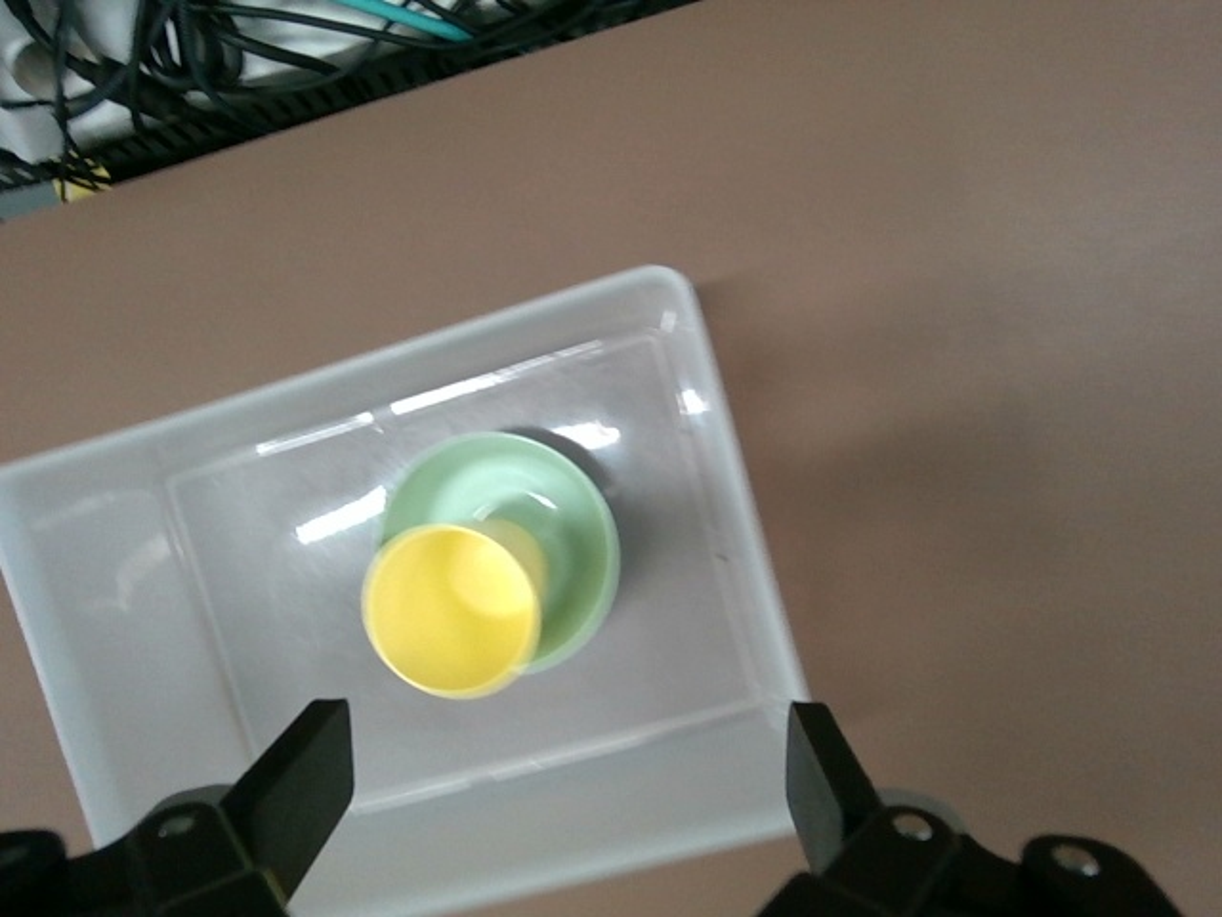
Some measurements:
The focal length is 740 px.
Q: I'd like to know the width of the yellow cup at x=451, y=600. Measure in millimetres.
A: 78 mm
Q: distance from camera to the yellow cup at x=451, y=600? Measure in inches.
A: 15.2 in
